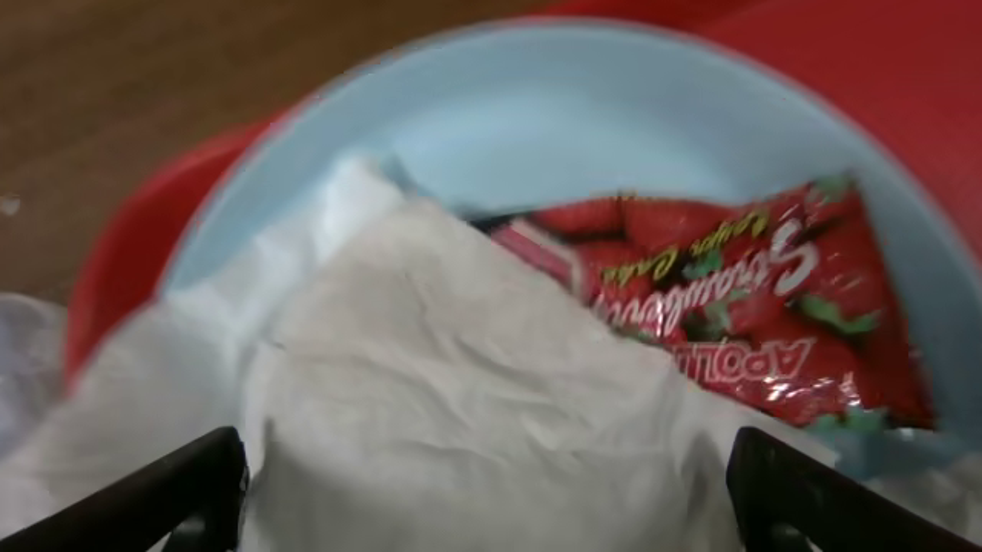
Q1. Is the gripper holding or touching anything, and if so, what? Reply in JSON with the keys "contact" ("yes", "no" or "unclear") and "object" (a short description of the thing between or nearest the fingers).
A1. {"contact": "unclear", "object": "crumpled white sheet of tissue or cloth between the fingers"}

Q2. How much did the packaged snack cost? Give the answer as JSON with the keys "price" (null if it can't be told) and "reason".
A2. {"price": null, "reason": "The photo doesn't show what was paid for it, so I can't tell."}

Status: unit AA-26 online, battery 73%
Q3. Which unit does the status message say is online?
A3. AA-26

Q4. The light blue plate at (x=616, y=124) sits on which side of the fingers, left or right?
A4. Looks like right.

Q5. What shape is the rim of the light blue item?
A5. Round

